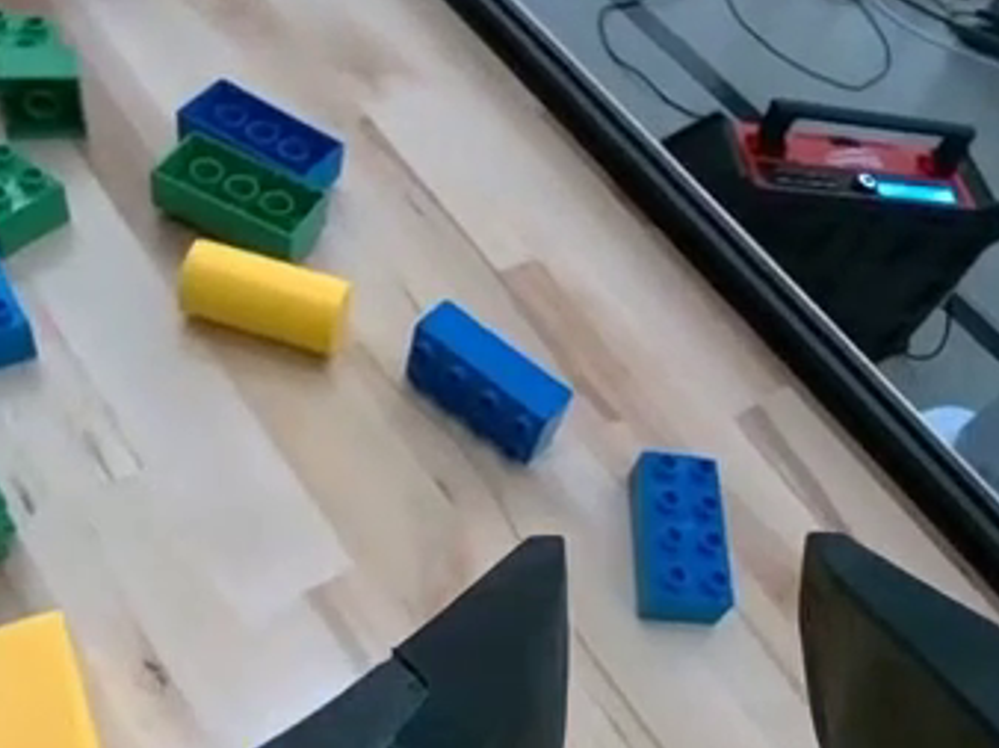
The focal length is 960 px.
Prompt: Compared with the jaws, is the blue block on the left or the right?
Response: right

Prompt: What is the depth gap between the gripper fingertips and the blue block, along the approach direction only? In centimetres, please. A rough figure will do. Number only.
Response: 23

